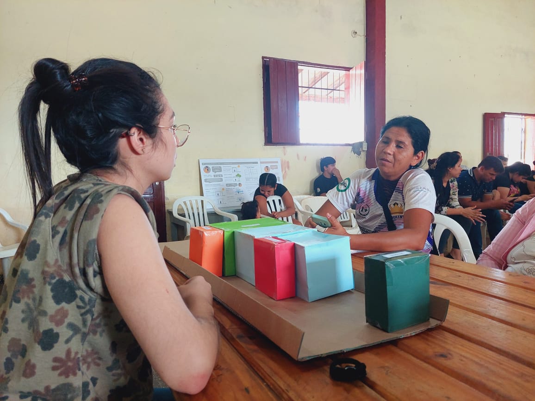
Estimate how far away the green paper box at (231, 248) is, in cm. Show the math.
Endpoints: (210, 224), (284, 224)
Physical span ≈ 22.1 cm
Span in pixels = 284 - 210 = 74 px
Focal length ≈ 340 px
Depth = focal length · physical span / span in pixels = 340 · 22.1 / 74 = 101.5 cm
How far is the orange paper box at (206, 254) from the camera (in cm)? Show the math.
Endpoints: (209, 226), (209, 272)
Physical span ≈ 13.6 cm
Span in pixels = 272 - 226 = 46 px
Depth = focal length · physical span / span in pixels = 340 · 13.6 / 46 = 100.5 cm
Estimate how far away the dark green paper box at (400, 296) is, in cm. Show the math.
Endpoints: (396, 251), (395, 331)
Physical span ≈ 15.3 cm
Span in pixels = √((396 - 395)² + (331 - 251)²) = 80 px
Depth = focal length · physical span / span in pixels = 340 · 15.3 / 80 = 65.0 cm
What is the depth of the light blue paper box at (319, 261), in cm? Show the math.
Endpoints: (308, 229), (323, 298)
Physical span ≈ 16.6 cm
Span in pixels = √((323 - 308)² + (298 - 229)²) = 71 px
Depth = focal length · physical span / span in pixels = 340 · 16.6 / 71 = 79.5 cm
